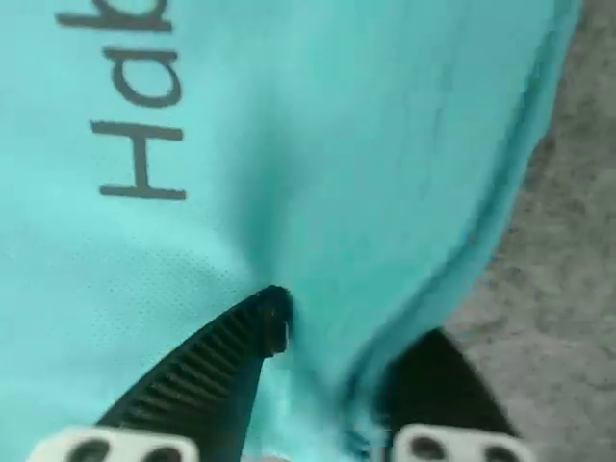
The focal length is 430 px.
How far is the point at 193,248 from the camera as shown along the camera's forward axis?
120mm

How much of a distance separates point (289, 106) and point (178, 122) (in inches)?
1.07

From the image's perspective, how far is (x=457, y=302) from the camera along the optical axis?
0.120 meters

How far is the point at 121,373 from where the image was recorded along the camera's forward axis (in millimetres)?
139

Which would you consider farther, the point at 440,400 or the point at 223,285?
the point at 223,285

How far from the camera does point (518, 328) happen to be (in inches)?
5.21

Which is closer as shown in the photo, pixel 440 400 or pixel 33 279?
pixel 440 400

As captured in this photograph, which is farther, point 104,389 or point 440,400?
point 104,389

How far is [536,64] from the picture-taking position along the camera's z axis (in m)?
0.093

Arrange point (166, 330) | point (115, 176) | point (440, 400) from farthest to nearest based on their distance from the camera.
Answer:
point (166, 330) → point (115, 176) → point (440, 400)

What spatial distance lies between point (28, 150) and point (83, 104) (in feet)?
0.064

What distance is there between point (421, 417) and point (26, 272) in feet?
0.366

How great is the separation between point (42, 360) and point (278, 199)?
0.094 m

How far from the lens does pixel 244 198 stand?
4.46 inches

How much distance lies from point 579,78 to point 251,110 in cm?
7.5

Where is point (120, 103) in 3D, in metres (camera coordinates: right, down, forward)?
(-0.046, -0.030, 0.103)

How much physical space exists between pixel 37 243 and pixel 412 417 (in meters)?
0.106

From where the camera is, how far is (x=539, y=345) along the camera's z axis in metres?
0.135

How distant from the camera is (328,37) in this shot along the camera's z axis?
0.308 ft

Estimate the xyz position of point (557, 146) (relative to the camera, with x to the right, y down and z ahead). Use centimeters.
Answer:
(5.8, -2.1, 10.6)

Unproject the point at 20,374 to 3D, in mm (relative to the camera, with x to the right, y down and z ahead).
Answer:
(-95, 46, 139)

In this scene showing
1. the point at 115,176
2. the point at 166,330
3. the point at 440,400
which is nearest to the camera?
the point at 440,400

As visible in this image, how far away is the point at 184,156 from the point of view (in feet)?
0.356
